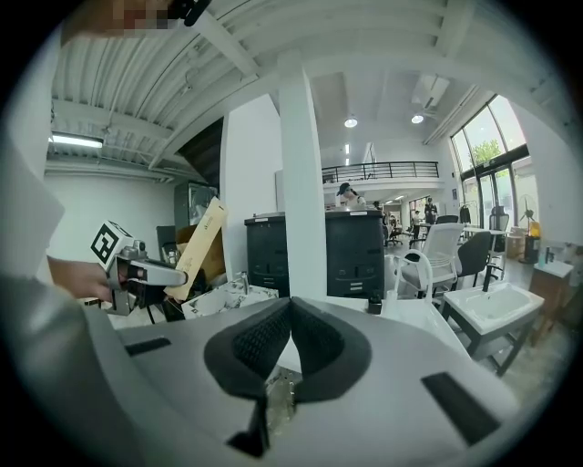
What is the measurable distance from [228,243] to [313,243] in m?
0.944

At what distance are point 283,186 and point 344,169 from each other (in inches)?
222.10

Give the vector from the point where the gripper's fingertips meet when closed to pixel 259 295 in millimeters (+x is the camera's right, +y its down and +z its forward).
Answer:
(-216, 388, 776)

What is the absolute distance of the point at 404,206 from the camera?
15.460ft

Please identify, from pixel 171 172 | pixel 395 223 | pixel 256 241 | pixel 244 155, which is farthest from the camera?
pixel 395 223

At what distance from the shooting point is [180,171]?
228.7cm

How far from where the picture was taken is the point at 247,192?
5.242ft

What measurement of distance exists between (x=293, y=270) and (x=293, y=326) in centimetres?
76.2

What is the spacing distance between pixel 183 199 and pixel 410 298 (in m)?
3.156

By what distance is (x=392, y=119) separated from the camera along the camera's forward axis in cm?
371.1

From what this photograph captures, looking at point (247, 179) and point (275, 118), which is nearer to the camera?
point (247, 179)

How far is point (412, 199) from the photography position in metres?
4.665

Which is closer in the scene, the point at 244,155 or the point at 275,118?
the point at 244,155

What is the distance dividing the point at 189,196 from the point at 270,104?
227.7 cm

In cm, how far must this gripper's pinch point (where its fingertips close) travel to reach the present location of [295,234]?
70.9

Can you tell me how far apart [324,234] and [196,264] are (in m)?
0.785

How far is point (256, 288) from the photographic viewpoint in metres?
0.939

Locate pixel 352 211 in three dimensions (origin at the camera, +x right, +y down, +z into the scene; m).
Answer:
(0.439, -0.148, 0.928)

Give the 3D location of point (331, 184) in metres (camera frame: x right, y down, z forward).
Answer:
(1.697, -2.025, 5.606)

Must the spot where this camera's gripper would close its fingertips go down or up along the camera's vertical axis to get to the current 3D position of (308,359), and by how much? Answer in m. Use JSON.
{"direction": "down", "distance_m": 0.037}

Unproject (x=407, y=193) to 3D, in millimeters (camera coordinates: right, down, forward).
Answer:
(4806, -1576, 4591)

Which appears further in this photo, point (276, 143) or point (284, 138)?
point (276, 143)

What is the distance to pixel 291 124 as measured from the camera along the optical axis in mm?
759

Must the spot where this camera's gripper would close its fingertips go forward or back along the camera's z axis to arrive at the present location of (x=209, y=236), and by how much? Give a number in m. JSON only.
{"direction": "forward", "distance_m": 0.140}

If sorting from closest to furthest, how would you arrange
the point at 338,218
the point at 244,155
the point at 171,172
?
1. the point at 338,218
2. the point at 244,155
3. the point at 171,172

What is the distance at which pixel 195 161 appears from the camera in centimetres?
210.7

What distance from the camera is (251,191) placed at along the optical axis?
168.7cm
